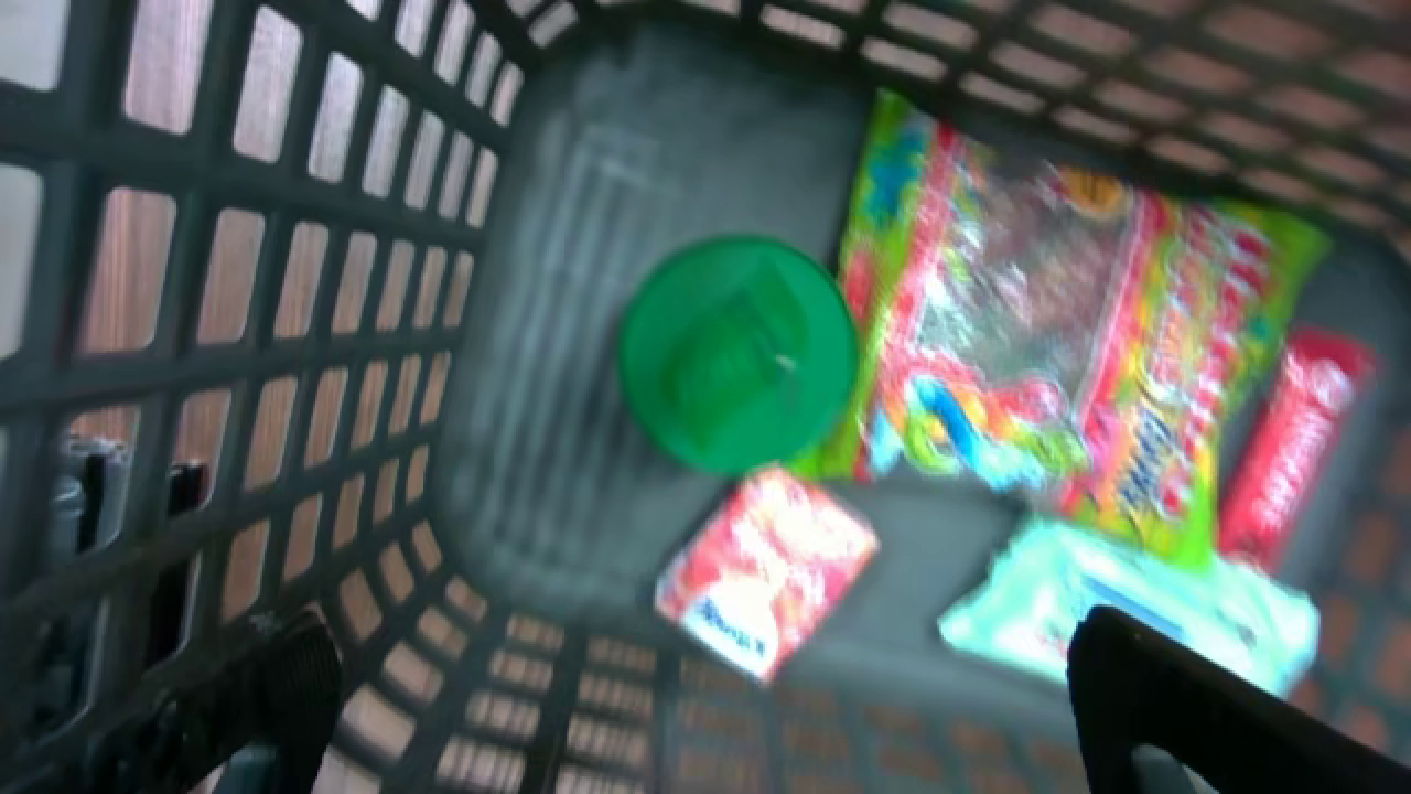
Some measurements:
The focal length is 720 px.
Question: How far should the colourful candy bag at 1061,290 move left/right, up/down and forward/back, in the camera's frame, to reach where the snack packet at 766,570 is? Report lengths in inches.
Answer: left by 4.1 inches / down by 4.0 inches / forward by 0.4 inches

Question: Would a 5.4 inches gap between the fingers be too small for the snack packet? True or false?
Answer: false

